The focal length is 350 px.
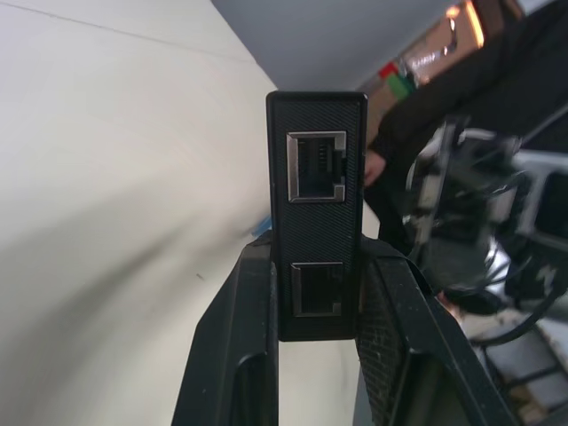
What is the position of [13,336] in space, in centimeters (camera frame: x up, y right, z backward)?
(-5.6, -12.4, -15.8)

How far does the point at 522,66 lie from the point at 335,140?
1.022 m

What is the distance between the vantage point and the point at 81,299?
190 millimetres

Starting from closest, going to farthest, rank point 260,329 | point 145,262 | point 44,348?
point 260,329, point 44,348, point 145,262

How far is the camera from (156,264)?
24.2cm

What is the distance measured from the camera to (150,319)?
0.215 m

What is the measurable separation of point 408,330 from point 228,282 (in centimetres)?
3.5

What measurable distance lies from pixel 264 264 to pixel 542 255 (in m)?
0.212

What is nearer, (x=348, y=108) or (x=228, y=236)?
(x=348, y=108)

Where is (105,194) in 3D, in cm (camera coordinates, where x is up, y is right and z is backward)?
(1.4, -12.5, -24.3)

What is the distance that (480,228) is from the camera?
0.197 metres

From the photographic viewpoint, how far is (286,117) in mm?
75

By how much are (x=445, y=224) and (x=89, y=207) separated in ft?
0.739

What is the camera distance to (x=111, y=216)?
23.7 centimetres

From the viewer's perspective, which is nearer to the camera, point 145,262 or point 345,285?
point 345,285

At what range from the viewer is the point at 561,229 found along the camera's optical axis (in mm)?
186

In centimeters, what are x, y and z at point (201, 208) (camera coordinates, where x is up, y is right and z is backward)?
(0.6, -7.4, -31.7)

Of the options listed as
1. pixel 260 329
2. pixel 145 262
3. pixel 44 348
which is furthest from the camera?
pixel 145 262

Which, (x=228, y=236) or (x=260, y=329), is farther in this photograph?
(x=228, y=236)

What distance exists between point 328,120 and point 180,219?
0.765 feet

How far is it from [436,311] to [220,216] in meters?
0.282

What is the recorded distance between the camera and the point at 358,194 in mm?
78

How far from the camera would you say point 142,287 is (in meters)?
0.223
